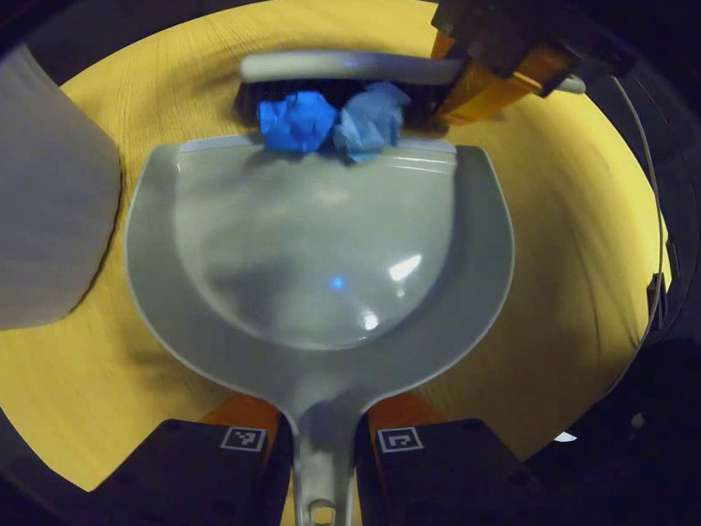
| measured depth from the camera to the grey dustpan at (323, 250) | 15.8 cm. |
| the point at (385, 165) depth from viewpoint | 16.3 cm. |
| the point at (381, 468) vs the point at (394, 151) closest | The point at (381, 468). |
